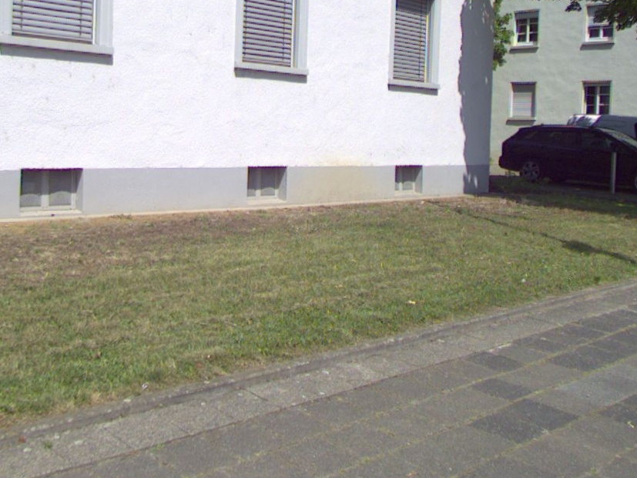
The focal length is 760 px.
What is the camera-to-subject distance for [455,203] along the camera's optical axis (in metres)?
12.7

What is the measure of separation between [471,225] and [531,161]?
1075cm

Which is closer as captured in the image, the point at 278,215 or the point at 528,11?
the point at 278,215

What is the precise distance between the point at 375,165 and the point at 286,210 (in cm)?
274

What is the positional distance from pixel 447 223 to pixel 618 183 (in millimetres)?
9246

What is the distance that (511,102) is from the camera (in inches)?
1349

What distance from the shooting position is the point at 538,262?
8212 mm

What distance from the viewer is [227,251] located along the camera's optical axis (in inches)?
274

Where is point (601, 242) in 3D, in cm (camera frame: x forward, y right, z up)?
(1000, 338, 0)

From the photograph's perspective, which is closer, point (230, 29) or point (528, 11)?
point (230, 29)

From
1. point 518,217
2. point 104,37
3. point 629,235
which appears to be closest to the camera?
point 104,37

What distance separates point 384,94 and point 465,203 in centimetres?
211

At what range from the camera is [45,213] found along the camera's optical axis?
8187mm

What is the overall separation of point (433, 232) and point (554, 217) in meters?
3.46

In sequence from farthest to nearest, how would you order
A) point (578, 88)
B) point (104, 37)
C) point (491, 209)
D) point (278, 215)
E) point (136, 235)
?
point (578, 88)
point (491, 209)
point (278, 215)
point (104, 37)
point (136, 235)

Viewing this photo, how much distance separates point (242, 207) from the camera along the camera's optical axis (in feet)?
33.2

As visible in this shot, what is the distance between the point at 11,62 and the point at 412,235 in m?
4.82

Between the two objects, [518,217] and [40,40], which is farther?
[518,217]

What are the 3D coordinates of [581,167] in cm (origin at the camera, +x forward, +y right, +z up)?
(1938, 620, 169)

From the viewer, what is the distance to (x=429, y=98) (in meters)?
13.4

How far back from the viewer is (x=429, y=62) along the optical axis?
44.2 ft

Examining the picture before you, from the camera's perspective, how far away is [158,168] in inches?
365

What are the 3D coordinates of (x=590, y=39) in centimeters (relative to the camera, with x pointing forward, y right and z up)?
(3180, 1070, 769)
